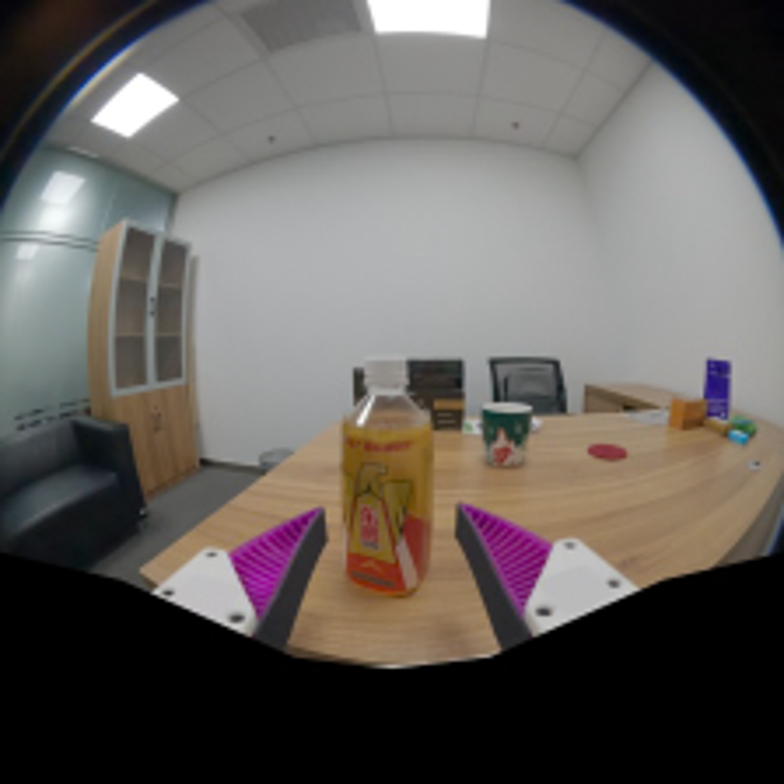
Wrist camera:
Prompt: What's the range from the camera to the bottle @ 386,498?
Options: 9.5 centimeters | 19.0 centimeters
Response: 19.0 centimeters

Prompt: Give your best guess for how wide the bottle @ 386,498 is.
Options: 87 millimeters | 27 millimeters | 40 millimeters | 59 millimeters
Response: 59 millimeters

